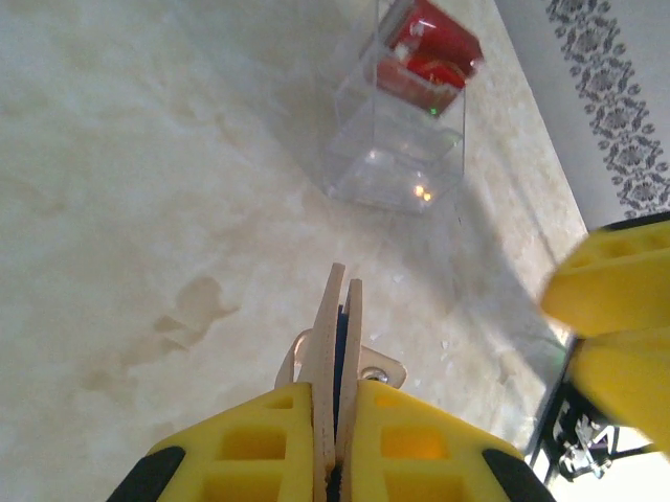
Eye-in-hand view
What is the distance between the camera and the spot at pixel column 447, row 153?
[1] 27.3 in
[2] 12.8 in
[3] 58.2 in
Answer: [2] 12.8 in
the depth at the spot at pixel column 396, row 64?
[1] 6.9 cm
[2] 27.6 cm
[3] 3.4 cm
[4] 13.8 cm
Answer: [2] 27.6 cm
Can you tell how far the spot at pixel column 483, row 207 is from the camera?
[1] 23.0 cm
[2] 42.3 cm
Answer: [2] 42.3 cm
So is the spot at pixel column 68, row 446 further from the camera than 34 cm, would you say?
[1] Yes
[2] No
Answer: [2] No
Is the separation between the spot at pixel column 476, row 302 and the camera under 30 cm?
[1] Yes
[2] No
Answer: [2] No
